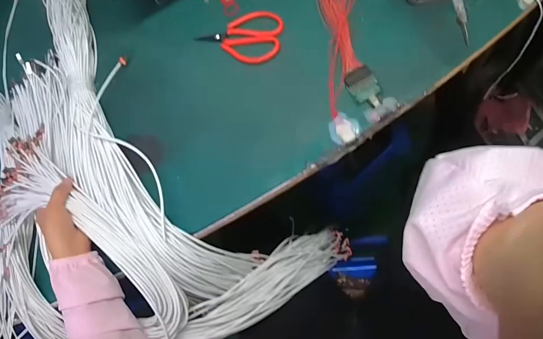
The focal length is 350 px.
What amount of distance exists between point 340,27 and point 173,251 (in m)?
0.341

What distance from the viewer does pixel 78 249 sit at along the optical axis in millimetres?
377

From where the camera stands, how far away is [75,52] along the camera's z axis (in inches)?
19.48

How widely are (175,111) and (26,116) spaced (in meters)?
0.307

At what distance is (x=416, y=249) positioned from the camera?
14.8 cm

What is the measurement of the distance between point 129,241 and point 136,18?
378 millimetres

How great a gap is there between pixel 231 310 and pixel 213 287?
5.1cm

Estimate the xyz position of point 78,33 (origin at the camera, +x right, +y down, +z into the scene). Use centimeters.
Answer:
(-33.4, -22.4, 51.2)

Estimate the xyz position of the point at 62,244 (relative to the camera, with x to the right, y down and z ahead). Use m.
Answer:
(-0.248, 0.101, 0.370)

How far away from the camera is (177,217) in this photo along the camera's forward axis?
0.424 m

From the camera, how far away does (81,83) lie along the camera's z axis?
0.474m

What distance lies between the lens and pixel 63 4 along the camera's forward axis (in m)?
0.529

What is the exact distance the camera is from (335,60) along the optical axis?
16.19 inches

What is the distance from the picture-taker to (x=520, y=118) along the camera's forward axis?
0.935 meters

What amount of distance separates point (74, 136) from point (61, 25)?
0.239 meters

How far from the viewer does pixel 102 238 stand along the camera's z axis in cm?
38.7

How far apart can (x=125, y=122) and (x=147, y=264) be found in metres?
0.210

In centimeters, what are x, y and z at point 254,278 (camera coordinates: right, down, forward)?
(-2.3, 15.8, 49.3)
